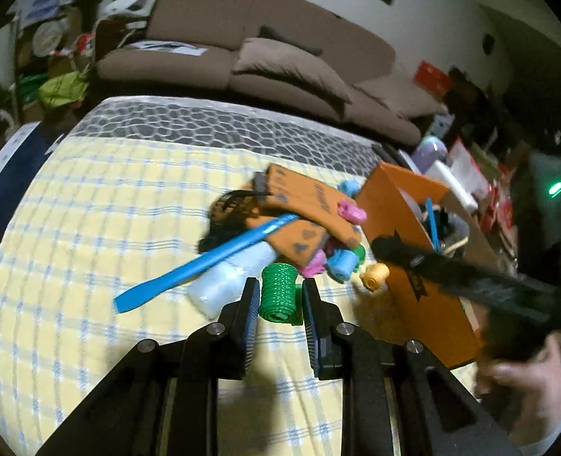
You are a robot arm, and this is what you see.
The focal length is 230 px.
Guess how far the spot at pixel (352,179) is from the lens. -> approximately 0.436 m
What distance is the spot at pixel (389,296) from the camera at? -> approximately 0.276 m
Please tell me the depth of the spot at pixel (109,298) as seen from the camera. -> approximately 0.157 m
If I'm looking through this camera, how far away is the spot at pixel (294,108)? -> approximately 0.925 m
is the spot at pixel (402,273) behind the spot at pixel (353,65) depth-wise
Answer yes or no. -> no
I want to know how far the spot at pixel (106,226) is from the camera. -> approximately 0.196 m
